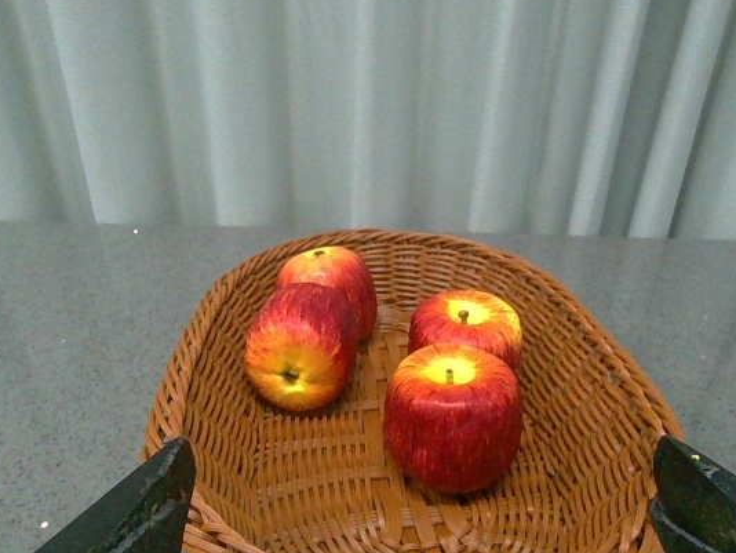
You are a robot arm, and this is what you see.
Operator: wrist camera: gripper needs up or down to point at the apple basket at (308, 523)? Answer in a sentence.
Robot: It has to go down to point at the apple basket.
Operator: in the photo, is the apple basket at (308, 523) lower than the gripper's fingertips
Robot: Yes.
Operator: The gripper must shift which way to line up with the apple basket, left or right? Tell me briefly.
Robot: Confirmed: left.
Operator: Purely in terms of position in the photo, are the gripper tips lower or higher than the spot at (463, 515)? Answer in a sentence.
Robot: The gripper tips are higher in the photo.
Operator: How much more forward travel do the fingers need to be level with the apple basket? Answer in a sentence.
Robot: That'd be 10.0 centimeters.
